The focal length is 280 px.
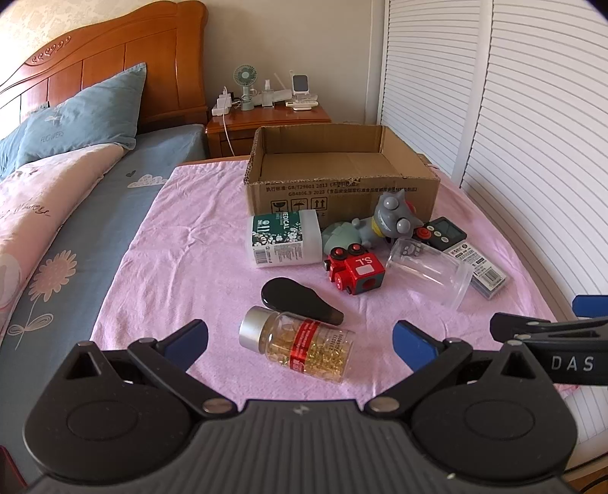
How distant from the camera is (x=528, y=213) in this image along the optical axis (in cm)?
46.6

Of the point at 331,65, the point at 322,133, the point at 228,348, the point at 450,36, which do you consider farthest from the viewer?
the point at 331,65

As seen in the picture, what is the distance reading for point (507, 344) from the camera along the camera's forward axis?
78 mm

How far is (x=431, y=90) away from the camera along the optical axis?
805 millimetres

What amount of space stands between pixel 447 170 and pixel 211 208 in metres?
0.767

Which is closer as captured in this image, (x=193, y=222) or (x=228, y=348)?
(x=228, y=348)

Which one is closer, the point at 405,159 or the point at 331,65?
the point at 405,159

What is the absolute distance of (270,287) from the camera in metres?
0.291

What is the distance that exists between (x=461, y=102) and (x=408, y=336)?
33.44 inches

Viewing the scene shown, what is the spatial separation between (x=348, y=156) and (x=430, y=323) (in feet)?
1.223

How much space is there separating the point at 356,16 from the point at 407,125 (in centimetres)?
63.3

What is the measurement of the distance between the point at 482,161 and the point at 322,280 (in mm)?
596

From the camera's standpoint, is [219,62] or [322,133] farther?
[219,62]

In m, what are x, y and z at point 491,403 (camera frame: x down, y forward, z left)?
(0.037, 0.051, -0.047)

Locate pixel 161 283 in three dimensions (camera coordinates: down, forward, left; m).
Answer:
(0.034, 0.311, 0.168)

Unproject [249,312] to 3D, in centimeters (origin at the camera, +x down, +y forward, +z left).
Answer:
(4.8, 23.2, 4.3)

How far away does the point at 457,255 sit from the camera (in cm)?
32.4

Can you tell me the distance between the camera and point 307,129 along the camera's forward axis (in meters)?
0.510

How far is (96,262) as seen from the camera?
0.454 metres

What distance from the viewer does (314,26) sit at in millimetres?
1008

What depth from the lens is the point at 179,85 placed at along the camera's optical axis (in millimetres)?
958

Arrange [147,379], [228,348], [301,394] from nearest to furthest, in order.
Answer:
[147,379] → [301,394] → [228,348]

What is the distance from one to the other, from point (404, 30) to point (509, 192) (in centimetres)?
85.2
